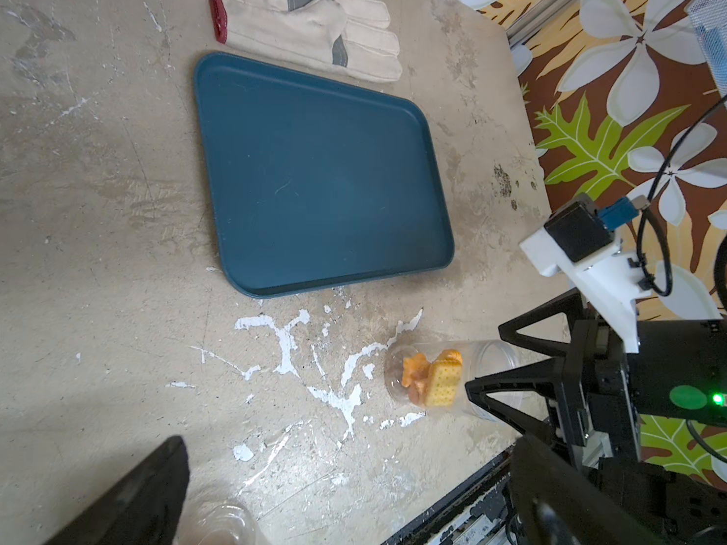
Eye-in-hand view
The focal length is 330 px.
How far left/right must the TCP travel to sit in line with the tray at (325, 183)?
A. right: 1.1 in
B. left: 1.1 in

B

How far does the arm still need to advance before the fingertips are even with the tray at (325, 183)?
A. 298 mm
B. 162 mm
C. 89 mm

A

